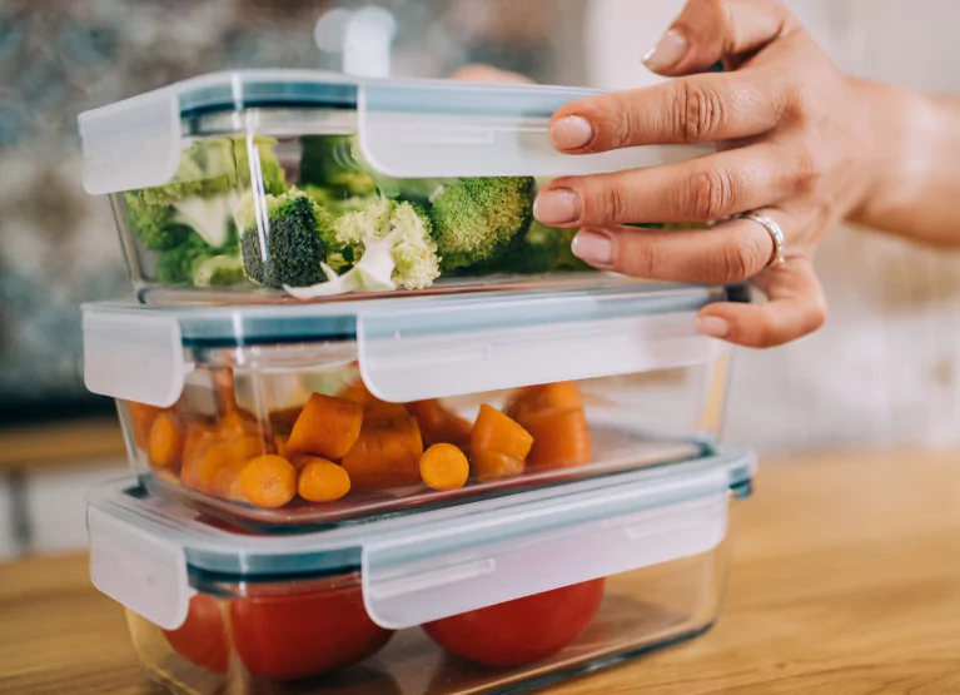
Give the depth of the red tomato at (520, 626) relative to the camera. About 458 millimetres
Depth estimate for the clear plastic lid at (423, 545), please. About 431 millimetres
What distance is there between the clear plastic lid at (423, 545) and the red tomato at (520, 626)? About 51 millimetres
What is the depth value of the glass food container at (404, 395)? About 430 millimetres
What depth does the camera see the sliced carrot at (553, 425) at? About 467 millimetres
how far away is the top container at (336, 185) from the camera in this shot About 426 millimetres
